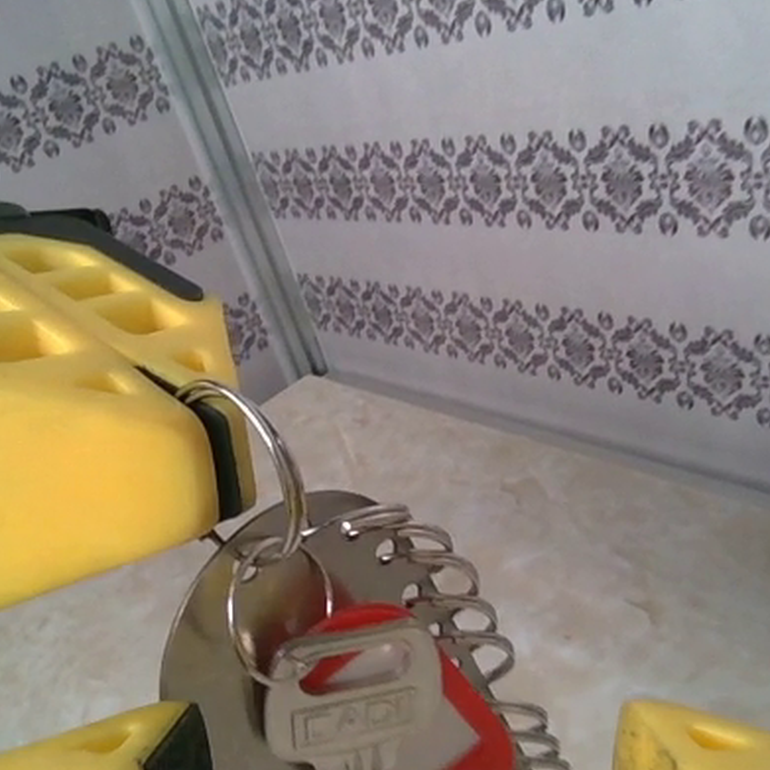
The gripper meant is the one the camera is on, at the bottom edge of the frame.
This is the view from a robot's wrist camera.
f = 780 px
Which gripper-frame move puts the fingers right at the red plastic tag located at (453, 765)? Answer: 0.3 inches to the right, 0.8 inches down, 0.6 inches forward
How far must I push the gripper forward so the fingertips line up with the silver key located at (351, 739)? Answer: 0.4 inches
